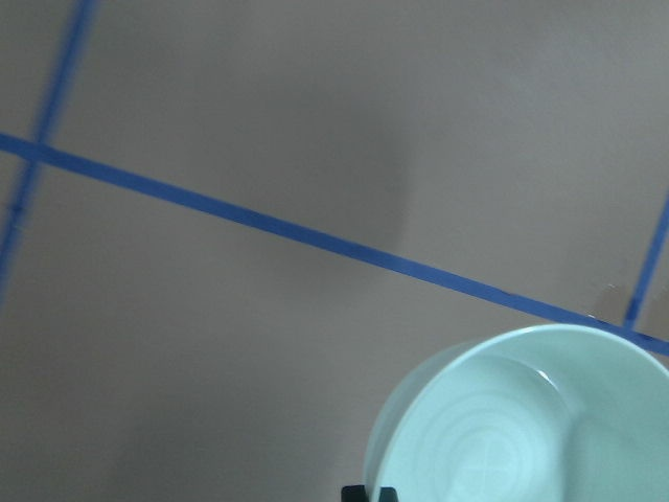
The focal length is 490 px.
**Question:** Can you tell how far the spot at pixel [260, 78] is from the camera?
**Answer:** 27.1 cm

**Question:** In the actual world, the bowl seen at [523, 428] is how far from the spot at pixel [492, 407]?
**Answer:** 1.7 cm

**Question:** Would you say the spot at pixel [578, 82] is behind the bowl seen at [523, 428], depth-wise, from the camera's view?
**Answer:** Yes

